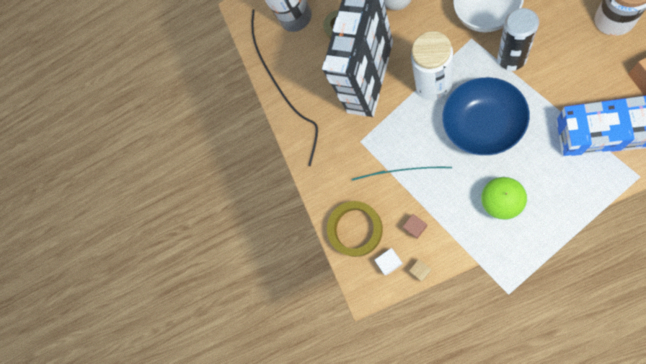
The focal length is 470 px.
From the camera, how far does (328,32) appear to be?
0.997 m

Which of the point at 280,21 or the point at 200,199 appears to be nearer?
the point at 280,21

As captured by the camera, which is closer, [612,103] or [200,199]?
[612,103]

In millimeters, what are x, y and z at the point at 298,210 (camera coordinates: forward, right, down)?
(1623, -86, 98)

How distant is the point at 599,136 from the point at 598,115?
36mm

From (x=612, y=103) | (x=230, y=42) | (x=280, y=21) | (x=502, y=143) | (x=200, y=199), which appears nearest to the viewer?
(x=612, y=103)

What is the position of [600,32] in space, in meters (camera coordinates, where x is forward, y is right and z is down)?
(0.871, 0.513, -0.276)

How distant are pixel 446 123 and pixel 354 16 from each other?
26.1 cm

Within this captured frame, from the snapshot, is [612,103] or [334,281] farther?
[334,281]

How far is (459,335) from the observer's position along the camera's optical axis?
1.406m

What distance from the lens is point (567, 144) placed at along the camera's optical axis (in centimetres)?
80.4

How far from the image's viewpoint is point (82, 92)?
1.984 metres

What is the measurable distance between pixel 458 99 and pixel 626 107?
27.0 centimetres

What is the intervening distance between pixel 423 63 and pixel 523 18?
0.581 ft

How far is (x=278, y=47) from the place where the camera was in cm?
104.2

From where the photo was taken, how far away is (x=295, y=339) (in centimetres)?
152.8

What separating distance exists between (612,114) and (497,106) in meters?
0.187

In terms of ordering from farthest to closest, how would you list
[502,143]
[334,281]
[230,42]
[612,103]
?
1. [230,42]
2. [334,281]
3. [502,143]
4. [612,103]

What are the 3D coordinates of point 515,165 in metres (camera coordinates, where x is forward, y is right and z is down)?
(0.858, 0.350, -0.030)

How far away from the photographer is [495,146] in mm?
859

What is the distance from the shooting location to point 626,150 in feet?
2.678

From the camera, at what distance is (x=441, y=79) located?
834 millimetres

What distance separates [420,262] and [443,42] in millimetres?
379
